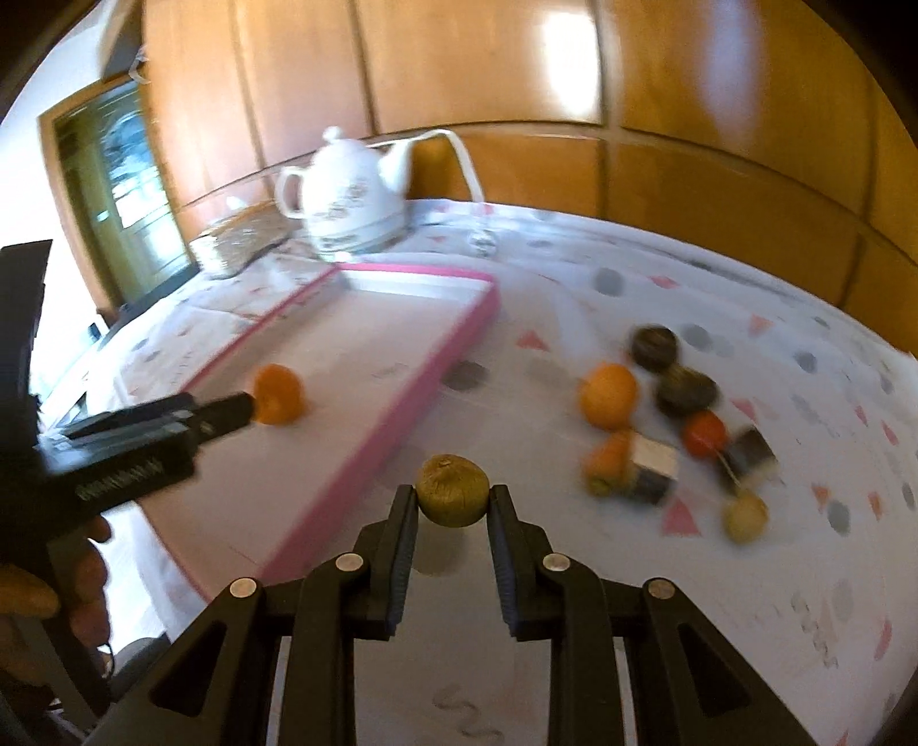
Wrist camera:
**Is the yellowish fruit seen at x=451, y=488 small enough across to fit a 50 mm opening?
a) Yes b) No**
a

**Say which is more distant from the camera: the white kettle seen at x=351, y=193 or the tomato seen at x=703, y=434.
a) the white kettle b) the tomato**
a

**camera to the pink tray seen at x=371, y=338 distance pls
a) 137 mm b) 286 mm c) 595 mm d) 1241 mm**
b

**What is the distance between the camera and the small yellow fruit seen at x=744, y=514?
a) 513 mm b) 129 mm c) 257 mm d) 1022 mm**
b

